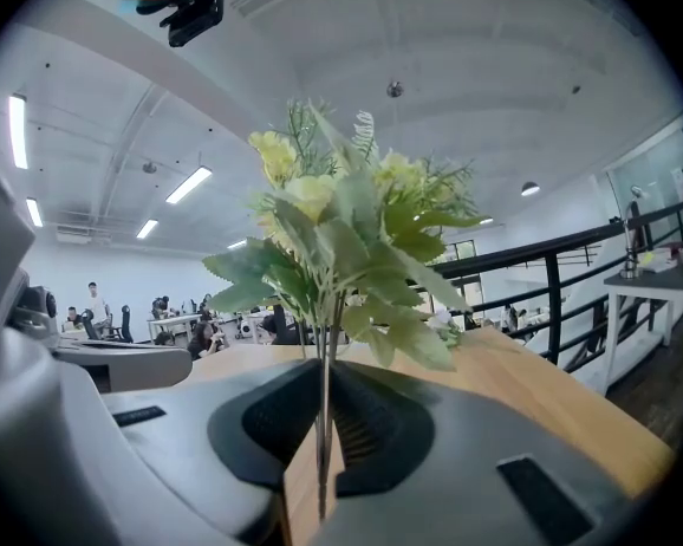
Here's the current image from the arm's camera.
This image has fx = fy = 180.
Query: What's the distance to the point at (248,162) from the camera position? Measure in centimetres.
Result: 276.0cm
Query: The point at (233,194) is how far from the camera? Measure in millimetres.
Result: 3565mm
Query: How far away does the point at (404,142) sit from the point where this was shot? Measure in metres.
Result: 3.003m
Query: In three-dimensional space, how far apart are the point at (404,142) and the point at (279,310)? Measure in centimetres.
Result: 382.7cm
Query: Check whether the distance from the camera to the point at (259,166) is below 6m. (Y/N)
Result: Y
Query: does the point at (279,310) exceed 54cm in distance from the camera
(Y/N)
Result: Y
